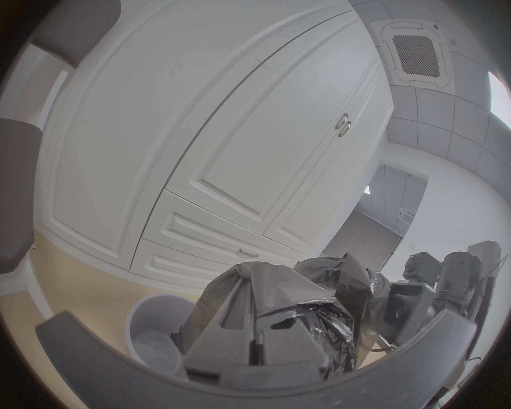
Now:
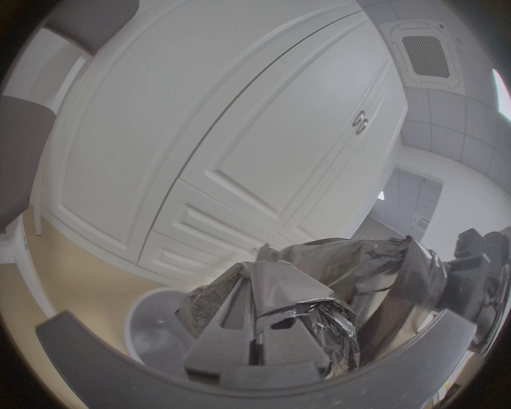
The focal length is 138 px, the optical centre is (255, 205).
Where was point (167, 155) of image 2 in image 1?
[152, 167]
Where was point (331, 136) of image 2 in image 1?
[312, 141]
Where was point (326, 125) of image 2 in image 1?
[308, 131]
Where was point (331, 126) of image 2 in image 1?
[313, 131]
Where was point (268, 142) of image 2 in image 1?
[250, 151]
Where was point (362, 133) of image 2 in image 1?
[345, 135]
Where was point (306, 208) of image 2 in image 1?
[289, 210]
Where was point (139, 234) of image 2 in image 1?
[130, 243]
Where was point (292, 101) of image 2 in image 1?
[274, 108]
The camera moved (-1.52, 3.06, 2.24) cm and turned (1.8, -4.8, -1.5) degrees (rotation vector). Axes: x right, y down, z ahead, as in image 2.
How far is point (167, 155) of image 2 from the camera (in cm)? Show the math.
In image 1: (152, 167)
Lens distortion: too large to triangulate
Depth ≈ 29.3 cm
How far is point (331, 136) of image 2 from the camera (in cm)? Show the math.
In image 1: (312, 141)
Lens distortion: too large to triangulate
Depth ≈ 43.3 cm
